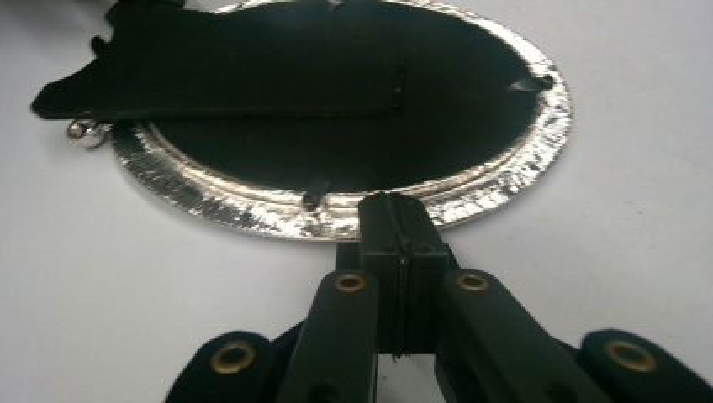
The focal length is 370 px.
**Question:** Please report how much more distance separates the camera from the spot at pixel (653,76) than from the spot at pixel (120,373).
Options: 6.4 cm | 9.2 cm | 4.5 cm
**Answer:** 4.5 cm

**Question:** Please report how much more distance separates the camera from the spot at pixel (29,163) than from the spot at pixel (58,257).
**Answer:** 2.1 cm

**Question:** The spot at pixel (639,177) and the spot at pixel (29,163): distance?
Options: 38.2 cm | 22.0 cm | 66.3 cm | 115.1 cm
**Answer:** 22.0 cm

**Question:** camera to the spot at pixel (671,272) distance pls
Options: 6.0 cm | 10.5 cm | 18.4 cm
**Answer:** 10.5 cm

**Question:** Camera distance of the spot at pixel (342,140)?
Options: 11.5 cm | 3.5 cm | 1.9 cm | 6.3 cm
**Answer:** 11.5 cm

